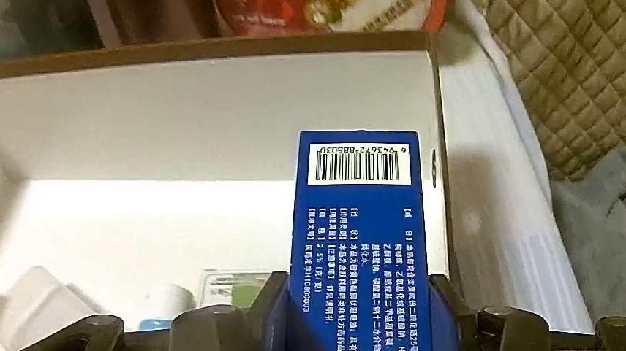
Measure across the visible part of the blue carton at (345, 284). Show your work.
Real size ≈ 3.3 cm
Edge pixels: (289, 284), (427, 284)
Apparent size = 427 - 289 = 138 px
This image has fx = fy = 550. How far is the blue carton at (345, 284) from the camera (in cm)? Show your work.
Distance = focal length × real size / apparent size = 550 × 3.3 / 138 = 13.2 cm
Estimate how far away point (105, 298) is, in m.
0.31
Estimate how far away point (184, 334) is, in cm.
8.5
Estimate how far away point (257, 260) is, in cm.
32.3
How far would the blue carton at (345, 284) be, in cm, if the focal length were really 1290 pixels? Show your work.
Distance = focal length × real size / apparent size = 1290 × 3.3 / 138 = 30.8 cm
